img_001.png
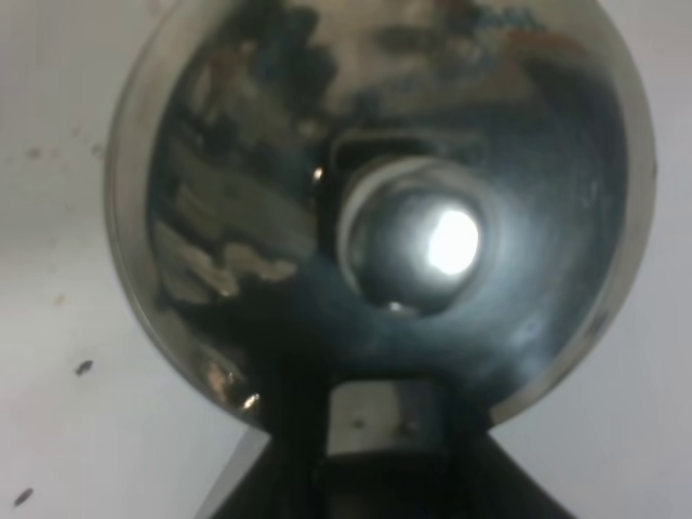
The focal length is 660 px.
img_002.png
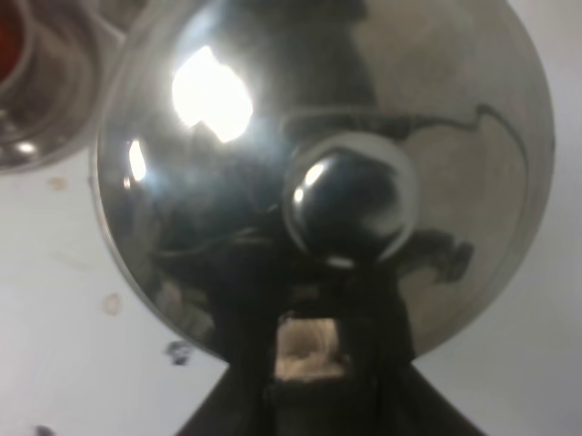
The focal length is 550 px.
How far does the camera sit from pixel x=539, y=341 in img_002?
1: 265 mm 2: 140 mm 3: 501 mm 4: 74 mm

1: 265 mm

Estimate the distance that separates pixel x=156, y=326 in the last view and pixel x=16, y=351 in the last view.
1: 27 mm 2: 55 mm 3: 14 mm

2: 55 mm

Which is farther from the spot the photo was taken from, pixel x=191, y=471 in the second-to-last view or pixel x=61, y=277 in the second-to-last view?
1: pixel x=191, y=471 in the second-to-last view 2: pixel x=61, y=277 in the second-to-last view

1: pixel x=191, y=471 in the second-to-last view

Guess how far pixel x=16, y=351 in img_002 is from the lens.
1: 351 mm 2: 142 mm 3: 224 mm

3: 224 mm

